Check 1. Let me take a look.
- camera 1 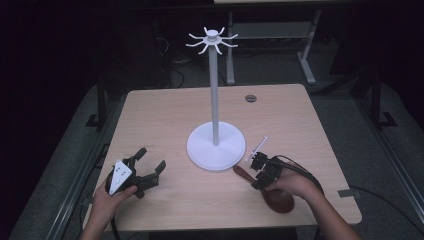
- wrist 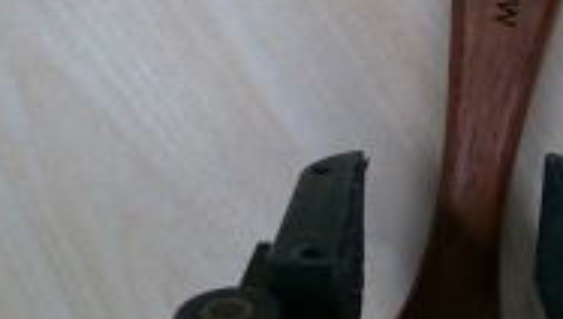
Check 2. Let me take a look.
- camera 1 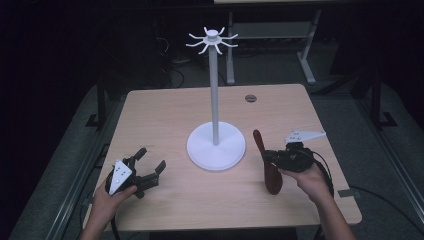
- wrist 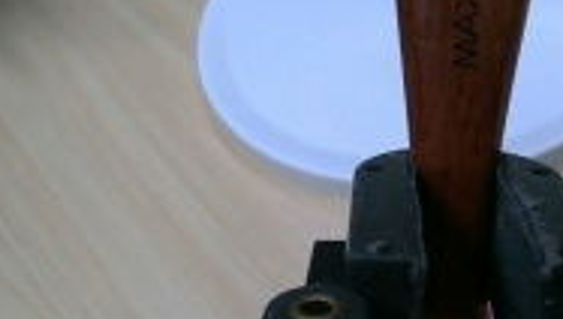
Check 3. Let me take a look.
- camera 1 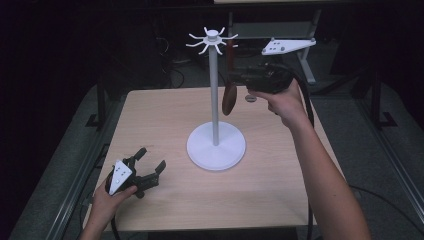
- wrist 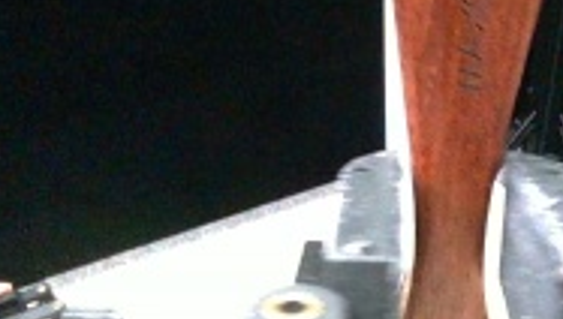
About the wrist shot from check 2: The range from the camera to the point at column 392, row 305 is 7.0 centimeters.
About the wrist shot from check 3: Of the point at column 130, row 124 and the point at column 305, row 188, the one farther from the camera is the point at column 305, row 188.
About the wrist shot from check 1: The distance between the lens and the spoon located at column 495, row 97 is 9.5 centimeters.
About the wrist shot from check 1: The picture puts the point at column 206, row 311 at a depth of 6.9 centimeters.
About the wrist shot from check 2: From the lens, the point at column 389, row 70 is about 26.0 centimeters away.
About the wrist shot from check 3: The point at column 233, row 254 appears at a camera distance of 61.2 centimeters.
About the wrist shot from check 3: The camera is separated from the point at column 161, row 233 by 130.0 centimeters.
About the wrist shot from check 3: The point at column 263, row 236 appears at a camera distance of 62.6 centimeters.
